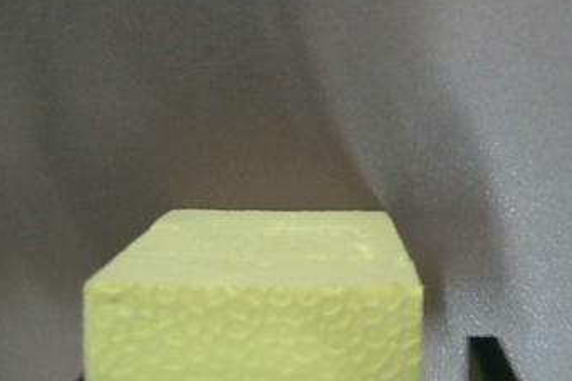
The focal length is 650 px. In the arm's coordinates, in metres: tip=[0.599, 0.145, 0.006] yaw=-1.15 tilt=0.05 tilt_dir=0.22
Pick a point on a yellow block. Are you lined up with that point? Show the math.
Yellow block: pixel (252, 368)
Spot straight below the gripper: (304, 354)
Error right in the picture ~ -0.006 m
Error up in the picture ~ 0.023 m (measured in the arm's xy plane; from this camera angle, the point appears below the landing spot)
Picture right, in the arm's axes = (cos(yaw), sin(yaw)) = (cos(-1.15), sin(-1.15)) = (0.408, -0.913)
Picture up, in the arm's axes = (-sin(yaw), cos(yaw)) = (0.913, 0.408)
Move = error right * picture right + error up * picture up = -0.006 * (0.408, -0.913) + 0.023 * (0.913, 0.408) = (0.019, 0.015) m
Goal = tip + move = (0.599, 0.145) + (0.019, 0.015) = (0.618, 0.160) m
Length of the move = sqrt(0.019**2 + 0.015**2) = 0.024 m
Lined up (within 0.02 m)? 0.024 >= 0.02, so no
